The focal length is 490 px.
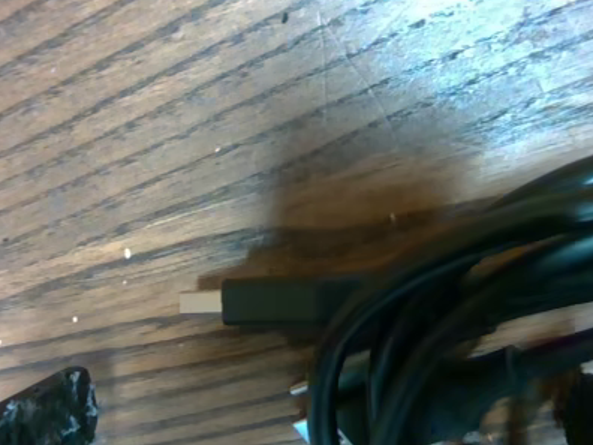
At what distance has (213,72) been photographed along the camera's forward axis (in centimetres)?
9.7

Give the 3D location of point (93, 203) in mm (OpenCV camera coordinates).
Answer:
(-42, -4, 105)

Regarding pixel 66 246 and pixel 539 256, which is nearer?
pixel 539 256

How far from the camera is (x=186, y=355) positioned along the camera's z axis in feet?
0.348

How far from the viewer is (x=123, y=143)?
0.102m

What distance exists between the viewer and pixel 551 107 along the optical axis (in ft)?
0.282

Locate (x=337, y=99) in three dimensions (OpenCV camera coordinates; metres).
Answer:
(0.008, -0.024, 0.093)

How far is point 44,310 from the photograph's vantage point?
111mm

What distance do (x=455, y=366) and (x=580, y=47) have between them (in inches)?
2.51

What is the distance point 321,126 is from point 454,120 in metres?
0.025

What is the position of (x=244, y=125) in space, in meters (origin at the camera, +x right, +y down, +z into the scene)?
(-0.010, -0.019, 0.097)

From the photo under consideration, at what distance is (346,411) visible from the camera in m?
0.095

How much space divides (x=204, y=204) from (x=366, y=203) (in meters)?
0.033

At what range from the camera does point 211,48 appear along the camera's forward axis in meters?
0.096

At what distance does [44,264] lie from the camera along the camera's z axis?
4.29 inches

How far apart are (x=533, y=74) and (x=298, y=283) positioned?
0.059 m

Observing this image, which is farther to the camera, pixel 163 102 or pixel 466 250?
pixel 163 102

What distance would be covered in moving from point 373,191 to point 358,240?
0.033ft

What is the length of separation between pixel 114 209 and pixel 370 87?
0.058m

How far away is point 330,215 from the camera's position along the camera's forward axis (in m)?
0.096
